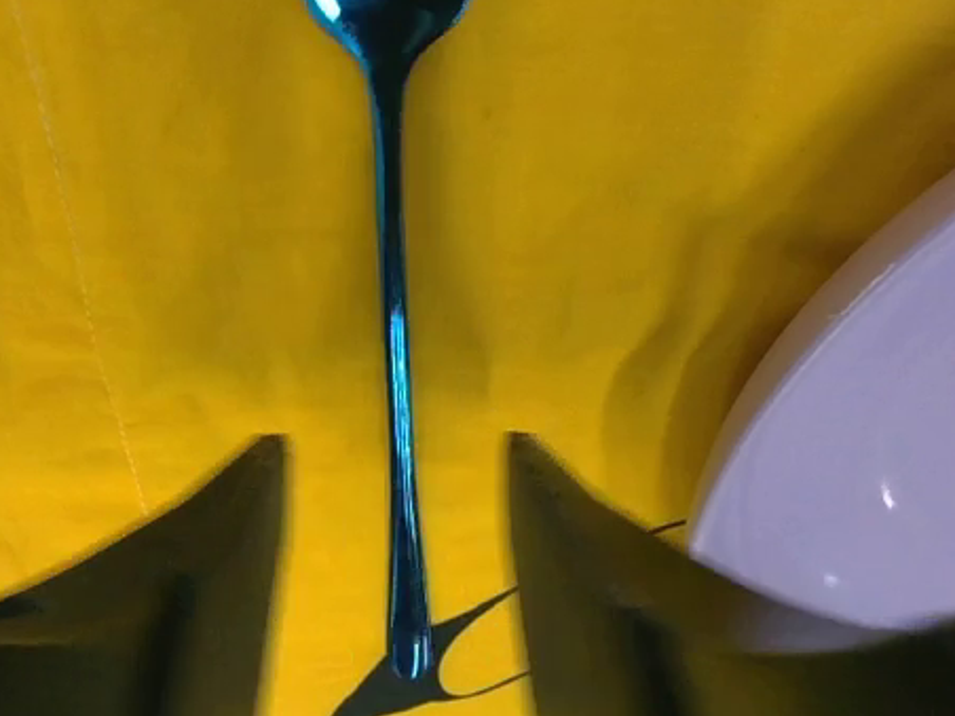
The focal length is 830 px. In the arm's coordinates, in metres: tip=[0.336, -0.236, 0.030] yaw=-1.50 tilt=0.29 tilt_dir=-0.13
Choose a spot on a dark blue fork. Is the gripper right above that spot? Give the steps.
Dark blue fork: at (391, 265)
Going straight down, the gripper lands at: (390, 432)
Offset right in the image ~ 0.000 m
Offset up in the image ~ 0.035 m
Image right, in the arm's axes = (cos(yaw), sin(yaw)) = (cos(-1.50), sin(-1.50)) = (0.071, -0.997)
Image up, in the arm's axes = (-sin(yaw), cos(yaw)) = (0.997, 0.071)
Move = offset right * image right + offset up * image up = 0.000 * (0.071, -0.997) + 0.035 * (0.997, 0.071) = (0.035, 0.002) m
Target = tip + move = (0.336, -0.236) + (0.035, 0.002) = (0.371, -0.234) m
Length of the move = sqrt(0.035**2 + 0.002**2) = 0.035 m
Lined up (within 0.02 m)? 0.035 >= 0.02, so no
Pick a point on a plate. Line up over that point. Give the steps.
Plate: at (937, 455)
Going straight down, the gripper lands at: (390, 432)
Offset right in the image ~ 0.111 m
Offset up in the image ~ -0.013 m
Image right, in the arm's axes = (cos(yaw), sin(yaw)) = (cos(-1.50), sin(-1.50)) = (0.071, -0.997)
Image up, in the arm's axes = (-sin(yaw), cos(yaw)) = (0.997, 0.071)
Move = offset right * image right + offset up * image up = 0.111 * (0.071, -0.997) + (-0.013) * (0.997, 0.071) = (-0.005, -0.112) m
Target = tip + move = (0.336, -0.236) + (-0.005, -0.112) = (0.331, -0.348) m
Length of the move = sqrt((-0.005)**2 + (-0.112)**2) = 0.112 m
Lined up before the move (within 0.02 m)? 0.112 >= 0.02, so no
